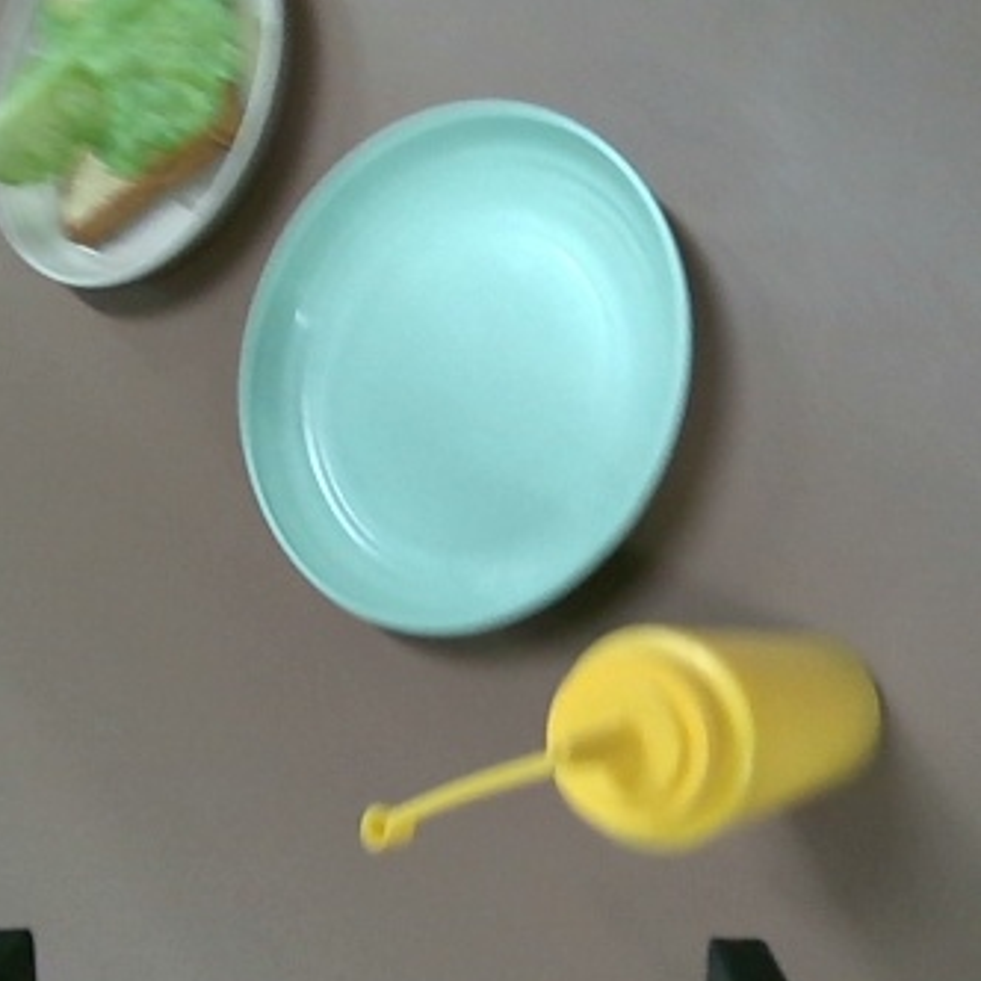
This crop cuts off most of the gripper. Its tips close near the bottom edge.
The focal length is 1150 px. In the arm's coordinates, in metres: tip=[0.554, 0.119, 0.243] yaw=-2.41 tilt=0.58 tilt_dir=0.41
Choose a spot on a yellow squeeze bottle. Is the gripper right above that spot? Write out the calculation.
Yellow squeeze bottle: pixel (689, 734)
Spot straight below the gripper: (642, 841)
Offset right in the picture ≈ 0.011 m
Offset up in the picture ≈ 0.023 m
Picture right, in the arm's axes = (cos(yaw), sin(yaw)) = (cos(-2.41), sin(-2.41)) = (-0.744, -0.668)
Picture up, in the arm's axes = (-sin(yaw), cos(yaw)) = (0.668, -0.744)
Move = offset right × picture right + offset up × picture up = 0.011 × (-0.744, -0.668) + 0.023 × (0.668, -0.744) = (0.007, -0.024) m
Goal = tip + move = (0.554, 0.119) + (0.007, -0.024) = (0.561, 0.095) m
Distance to move = √(0.007² + (-0.024)²) = 0.025 m
Lined up (within 0.02 m)? 0.025 ≥ 0.02, so no
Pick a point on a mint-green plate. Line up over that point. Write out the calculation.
Mint-green plate: pixel (465, 364)
Spot straight below the gripper: (642, 841)
Offset right in the picture ≈ -0.129 m
Offset up in the picture ≈ 0.147 m
Picture right, in the arm's axes = (cos(yaw), sin(yaw)) = (cos(-2.41), sin(-2.41)) = (-0.744, -0.668)
Picture up, in the arm's axes = (-sin(yaw), cos(yaw)) = (0.668, -0.744)
Move = offset right × picture right + offset up × picture up = -0.129 × (-0.744, -0.668) + 0.147 × (0.668, -0.744) = (0.194, -0.023) m
Goal = tip + move = (0.554, 0.119) + (0.194, -0.023) = (0.748, 0.096) m
Distance to move = √(0.194² + (-0.023)²) = 0.195 m
Lined up to begin with (within 0.02 m)? 0.195 ≥ 0.02, so no
